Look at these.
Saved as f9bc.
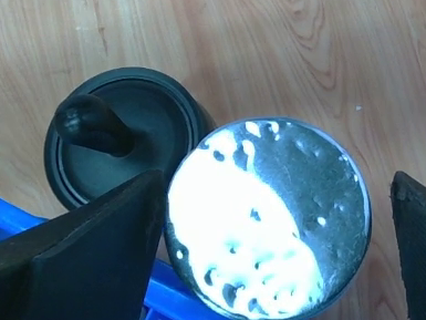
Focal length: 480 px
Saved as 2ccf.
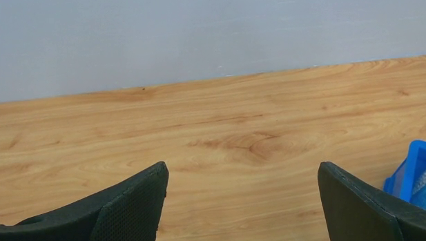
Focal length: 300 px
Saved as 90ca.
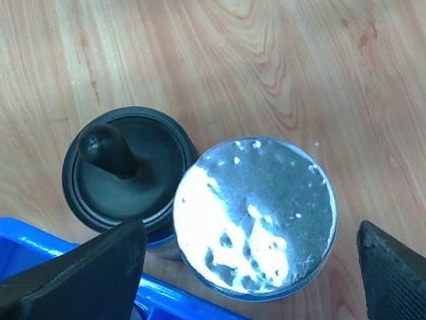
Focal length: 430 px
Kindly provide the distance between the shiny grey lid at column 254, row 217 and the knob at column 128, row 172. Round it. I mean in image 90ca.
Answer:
3 in.
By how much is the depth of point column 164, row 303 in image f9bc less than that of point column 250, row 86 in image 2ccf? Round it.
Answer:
12 in.
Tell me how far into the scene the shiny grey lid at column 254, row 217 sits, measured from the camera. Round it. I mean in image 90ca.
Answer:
6 in.
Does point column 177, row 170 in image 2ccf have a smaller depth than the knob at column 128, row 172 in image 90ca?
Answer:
No.
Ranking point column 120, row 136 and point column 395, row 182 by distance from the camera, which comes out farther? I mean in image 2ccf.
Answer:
Point column 120, row 136.
